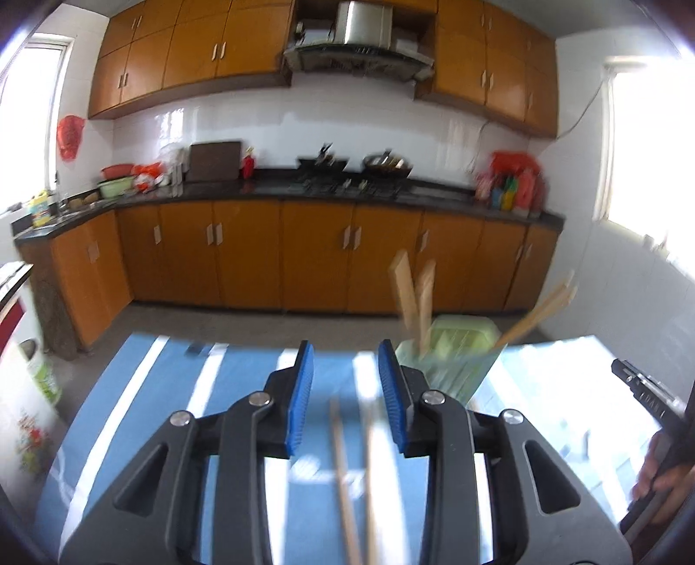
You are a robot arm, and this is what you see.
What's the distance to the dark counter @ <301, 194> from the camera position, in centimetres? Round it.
The dark counter @ <301, 194> sits about 126 cm away.

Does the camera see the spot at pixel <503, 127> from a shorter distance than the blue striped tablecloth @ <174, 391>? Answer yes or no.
No

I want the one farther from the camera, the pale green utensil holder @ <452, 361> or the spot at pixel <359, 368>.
The spot at pixel <359, 368> is deeper.

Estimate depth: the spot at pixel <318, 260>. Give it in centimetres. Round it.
About 142 cm from the camera.

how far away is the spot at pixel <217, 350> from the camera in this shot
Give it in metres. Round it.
The depth is 0.42 m.

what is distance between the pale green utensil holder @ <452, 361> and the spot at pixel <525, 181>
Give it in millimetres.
It's about 1820 mm.

